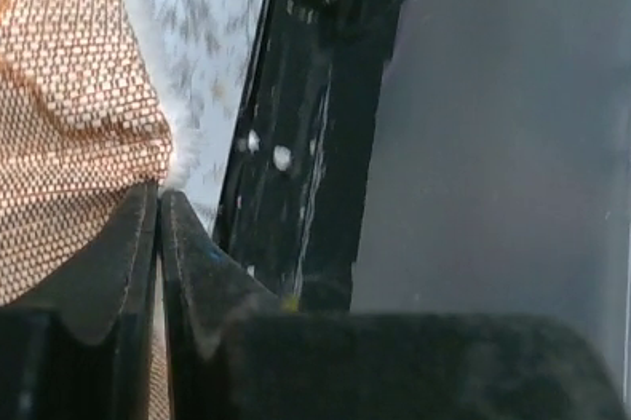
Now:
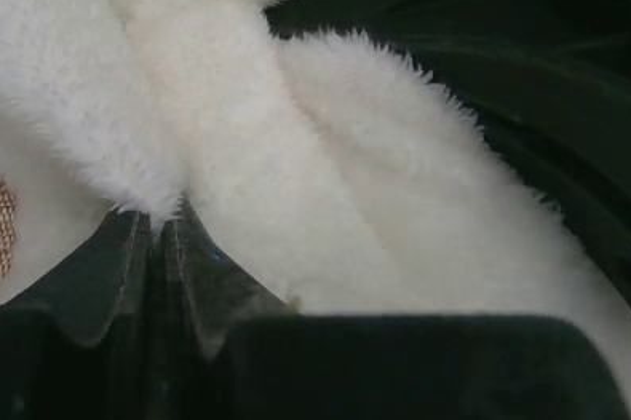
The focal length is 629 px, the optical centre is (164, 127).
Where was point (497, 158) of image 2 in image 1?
out of view
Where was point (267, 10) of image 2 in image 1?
out of view
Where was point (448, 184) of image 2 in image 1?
out of view
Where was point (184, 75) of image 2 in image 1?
out of view
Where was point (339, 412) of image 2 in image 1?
on the gripper
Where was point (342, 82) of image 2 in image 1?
out of view
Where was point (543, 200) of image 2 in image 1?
out of view
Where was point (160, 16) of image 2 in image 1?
out of view
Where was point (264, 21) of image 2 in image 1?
out of view
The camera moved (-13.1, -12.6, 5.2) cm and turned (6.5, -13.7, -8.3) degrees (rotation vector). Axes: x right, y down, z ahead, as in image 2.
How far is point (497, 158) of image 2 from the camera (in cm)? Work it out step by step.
Same point in image 1: out of view, so can't triangulate
Depth ~ 14.6 cm
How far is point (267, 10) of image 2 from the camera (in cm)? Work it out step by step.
Same point in image 1: out of view, so can't triangulate
Depth ~ 18.1 cm
